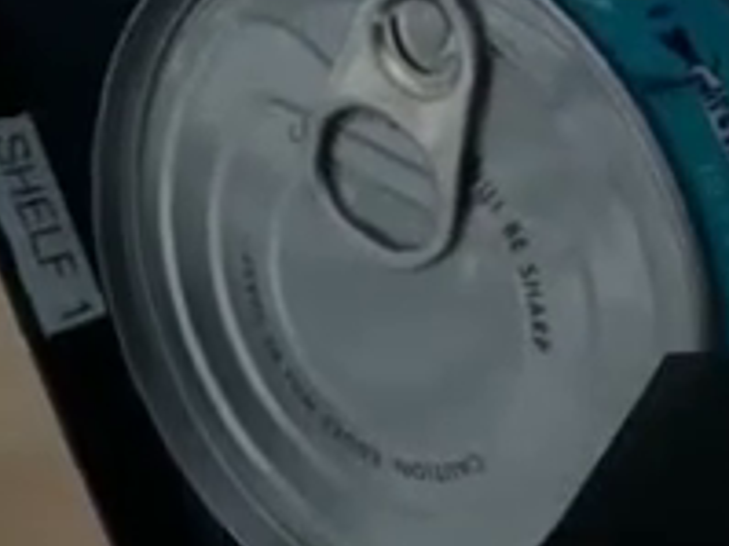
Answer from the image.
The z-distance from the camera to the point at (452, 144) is 11.7 centimetres.
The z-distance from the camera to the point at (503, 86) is 11.2 centimetres.
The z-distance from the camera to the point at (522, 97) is 11.2 centimetres.
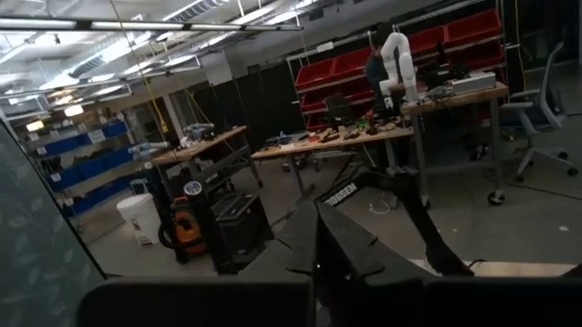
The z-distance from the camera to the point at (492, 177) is 283.2 centimetres.
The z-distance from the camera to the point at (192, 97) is 530.9 centimetres.
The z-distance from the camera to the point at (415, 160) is 333.2 centimetres.
